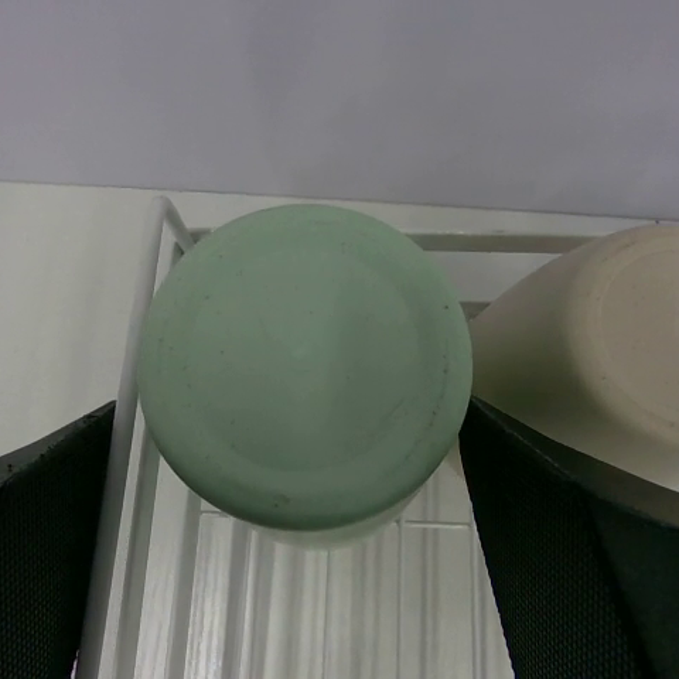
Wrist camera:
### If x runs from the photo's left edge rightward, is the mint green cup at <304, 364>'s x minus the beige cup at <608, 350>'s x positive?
no

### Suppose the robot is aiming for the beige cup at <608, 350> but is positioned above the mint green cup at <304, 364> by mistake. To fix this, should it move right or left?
right

